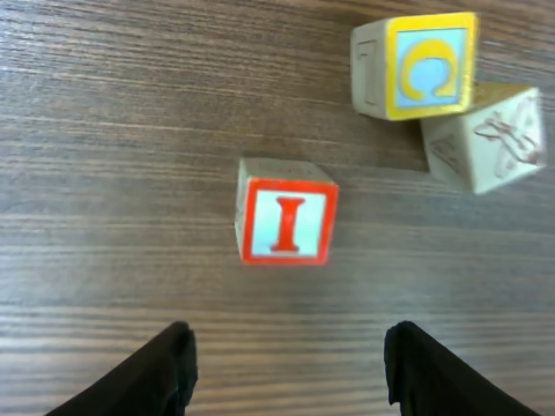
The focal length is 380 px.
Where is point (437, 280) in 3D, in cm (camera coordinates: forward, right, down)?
(17.8, 7.8, 3.5)

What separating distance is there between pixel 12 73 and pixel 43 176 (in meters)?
0.034

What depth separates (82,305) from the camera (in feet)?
0.502

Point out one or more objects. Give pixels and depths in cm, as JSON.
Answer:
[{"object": "pale cube", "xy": [489, 142], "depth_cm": 12.3}, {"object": "yellow cube", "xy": [426, 65], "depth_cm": 11.2}]

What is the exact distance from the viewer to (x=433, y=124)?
0.455ft

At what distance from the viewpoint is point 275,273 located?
0.162 m

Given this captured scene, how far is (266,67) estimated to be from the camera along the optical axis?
0.133m

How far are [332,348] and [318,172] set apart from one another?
0.095 meters

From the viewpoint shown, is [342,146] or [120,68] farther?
[342,146]

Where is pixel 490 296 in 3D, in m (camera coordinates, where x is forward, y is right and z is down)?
(0.187, 0.111, 0.046)

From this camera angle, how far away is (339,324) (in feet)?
0.581

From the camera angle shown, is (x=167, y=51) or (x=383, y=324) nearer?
(x=167, y=51)

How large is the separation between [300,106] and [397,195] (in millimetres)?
57

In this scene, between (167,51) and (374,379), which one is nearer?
(167,51)

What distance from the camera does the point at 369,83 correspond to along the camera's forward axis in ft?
0.404

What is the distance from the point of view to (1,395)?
16.1 centimetres

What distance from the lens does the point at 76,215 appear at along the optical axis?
14.1 centimetres

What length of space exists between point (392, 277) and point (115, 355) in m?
0.127
